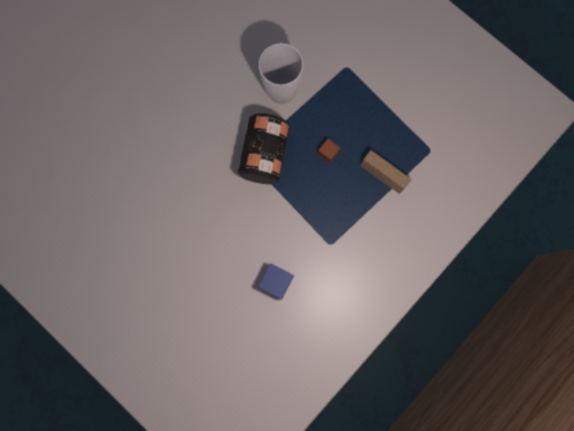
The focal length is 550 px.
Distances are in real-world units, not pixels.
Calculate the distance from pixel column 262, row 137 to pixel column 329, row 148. 12.5 cm
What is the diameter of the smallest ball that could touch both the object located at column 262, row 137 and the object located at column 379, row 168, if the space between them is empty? 13.9 cm
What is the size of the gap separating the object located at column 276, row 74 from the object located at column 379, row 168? 16.9 cm
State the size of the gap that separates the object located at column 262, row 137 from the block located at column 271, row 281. 14.1 cm
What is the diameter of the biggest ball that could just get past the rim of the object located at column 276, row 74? 7.1 cm
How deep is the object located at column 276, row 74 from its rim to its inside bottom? 10.8 cm
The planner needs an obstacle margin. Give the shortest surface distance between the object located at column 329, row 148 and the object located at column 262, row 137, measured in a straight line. 5.9 cm
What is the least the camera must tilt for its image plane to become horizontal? 9°
